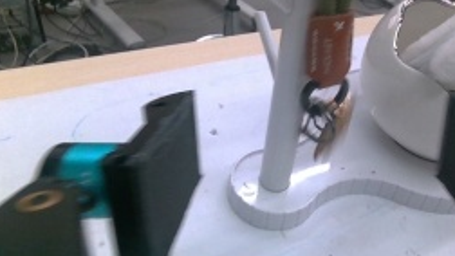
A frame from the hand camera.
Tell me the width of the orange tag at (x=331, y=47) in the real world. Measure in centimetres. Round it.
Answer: 2
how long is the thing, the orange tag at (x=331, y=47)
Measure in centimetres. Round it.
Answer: 4
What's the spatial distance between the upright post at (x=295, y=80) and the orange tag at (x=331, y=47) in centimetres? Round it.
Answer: 3
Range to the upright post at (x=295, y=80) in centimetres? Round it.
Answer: 20
